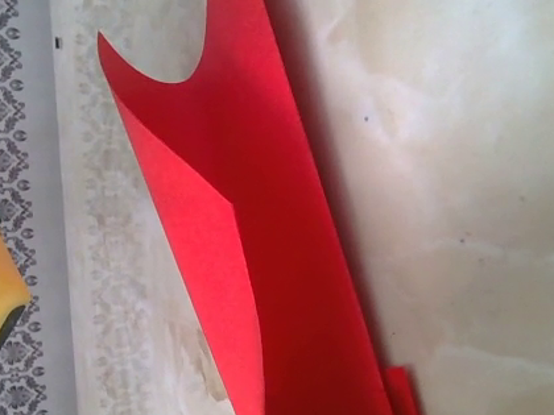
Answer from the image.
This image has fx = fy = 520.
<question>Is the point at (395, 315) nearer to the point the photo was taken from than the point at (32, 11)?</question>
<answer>yes</answer>
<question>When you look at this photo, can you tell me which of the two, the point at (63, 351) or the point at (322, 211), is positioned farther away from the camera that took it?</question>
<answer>the point at (63, 351)</answer>
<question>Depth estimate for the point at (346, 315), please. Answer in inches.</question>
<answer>3.4 inches</answer>
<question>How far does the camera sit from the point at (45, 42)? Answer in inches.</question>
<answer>23.6 inches</answer>
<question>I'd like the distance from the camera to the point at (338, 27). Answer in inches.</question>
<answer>3.6 inches</answer>
